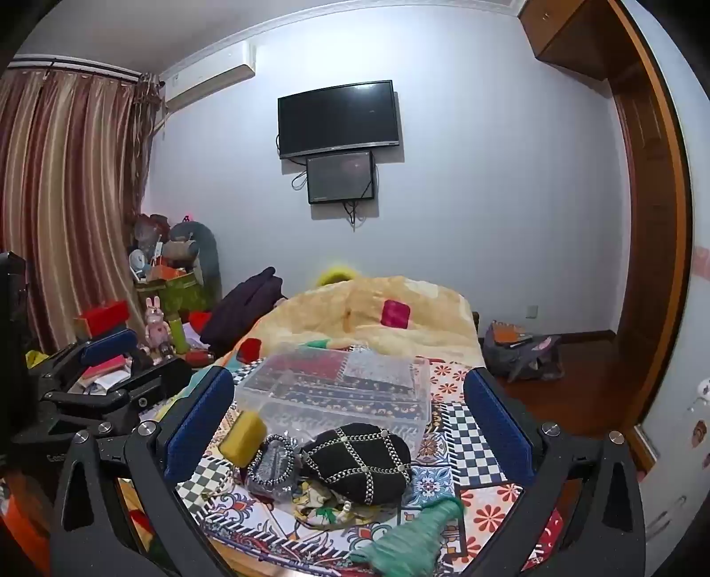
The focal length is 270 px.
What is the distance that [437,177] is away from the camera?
1411 mm

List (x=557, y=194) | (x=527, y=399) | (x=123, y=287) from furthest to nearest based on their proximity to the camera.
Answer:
(x=123, y=287) → (x=557, y=194) → (x=527, y=399)

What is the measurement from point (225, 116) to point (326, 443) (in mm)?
2098

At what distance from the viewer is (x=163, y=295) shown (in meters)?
1.447

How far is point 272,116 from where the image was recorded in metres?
1.479

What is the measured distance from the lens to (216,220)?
1760 millimetres

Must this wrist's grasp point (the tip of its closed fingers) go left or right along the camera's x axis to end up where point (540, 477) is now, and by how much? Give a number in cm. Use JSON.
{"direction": "right", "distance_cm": 4.8}

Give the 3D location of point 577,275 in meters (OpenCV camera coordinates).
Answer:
(1.553, -0.126, 1.356)

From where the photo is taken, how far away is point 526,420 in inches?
2.75

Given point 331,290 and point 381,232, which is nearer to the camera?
point 331,290

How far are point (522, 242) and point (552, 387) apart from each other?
2.845ft

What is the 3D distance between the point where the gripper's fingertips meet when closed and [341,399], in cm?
33.1

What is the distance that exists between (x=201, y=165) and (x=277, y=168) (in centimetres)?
65.8

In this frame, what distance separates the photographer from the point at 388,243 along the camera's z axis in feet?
5.205

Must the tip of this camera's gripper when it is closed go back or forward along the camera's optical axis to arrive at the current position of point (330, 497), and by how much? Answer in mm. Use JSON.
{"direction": "forward", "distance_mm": 105}

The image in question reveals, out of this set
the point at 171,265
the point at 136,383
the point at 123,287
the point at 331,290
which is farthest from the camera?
the point at 171,265

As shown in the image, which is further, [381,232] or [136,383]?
[381,232]

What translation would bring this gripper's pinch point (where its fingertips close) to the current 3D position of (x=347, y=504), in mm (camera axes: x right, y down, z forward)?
(0, 164, 77)

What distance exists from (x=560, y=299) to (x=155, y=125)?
3.456 metres

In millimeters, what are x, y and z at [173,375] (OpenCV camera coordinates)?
(-93, 43, 121)

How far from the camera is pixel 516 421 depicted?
2.81 inches

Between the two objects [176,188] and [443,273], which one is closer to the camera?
[443,273]

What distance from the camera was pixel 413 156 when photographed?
1.402 m

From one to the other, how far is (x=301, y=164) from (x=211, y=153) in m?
0.735

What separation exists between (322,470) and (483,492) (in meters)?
0.195

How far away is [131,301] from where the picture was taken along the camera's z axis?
1.440m

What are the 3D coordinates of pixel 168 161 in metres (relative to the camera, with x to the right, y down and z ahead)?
(-1.456, -1.089, 1.701)
